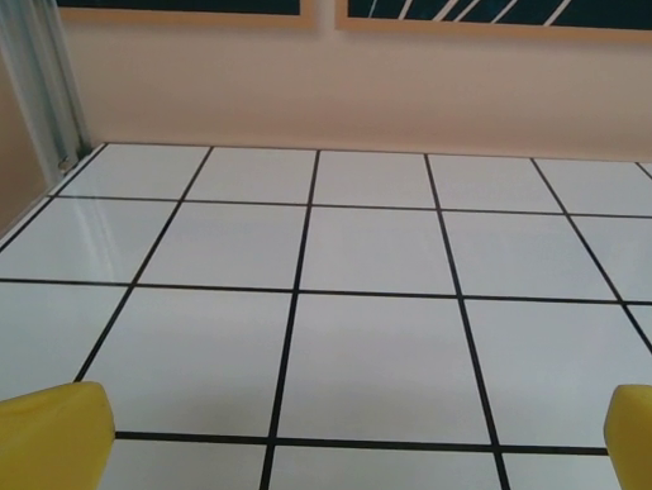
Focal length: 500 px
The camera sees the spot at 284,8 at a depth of 0.43 metres.
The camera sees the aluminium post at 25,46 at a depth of 0.44 metres.
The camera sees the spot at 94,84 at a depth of 0.49 metres.
